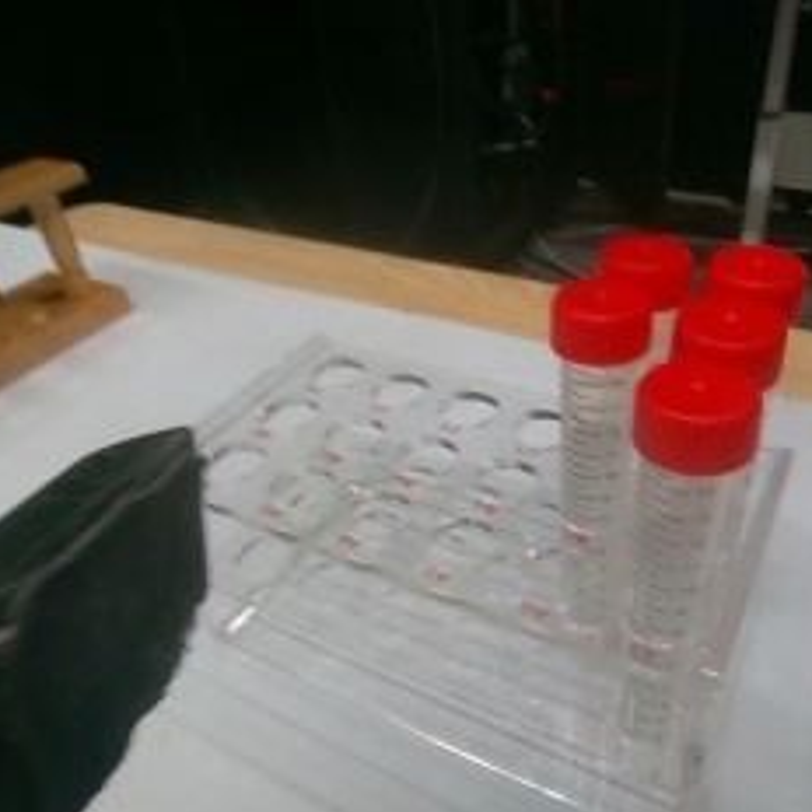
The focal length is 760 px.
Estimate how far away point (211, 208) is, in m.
1.57
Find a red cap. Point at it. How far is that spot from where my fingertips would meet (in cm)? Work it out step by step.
Where the fingertips would meet: at (538, 463), depth ≈ 11.2 cm
Red cap: at (698, 400), depth ≈ 12.3 cm
Forward = object depth - fingertip depth = 12.3 - 11.2 = 1.1 cm
Right of the fingertips ≈ 2.7 cm
Down from the fingertips ≈ -0.9 cm
Straight-line distance = sqrt(forward^2 + right^2 + down^2) = sqrt(1.1^2 + 2.7^2 + (-0.9)^2) = 3.1 cm
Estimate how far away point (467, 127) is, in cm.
153.4
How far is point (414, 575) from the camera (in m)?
0.18
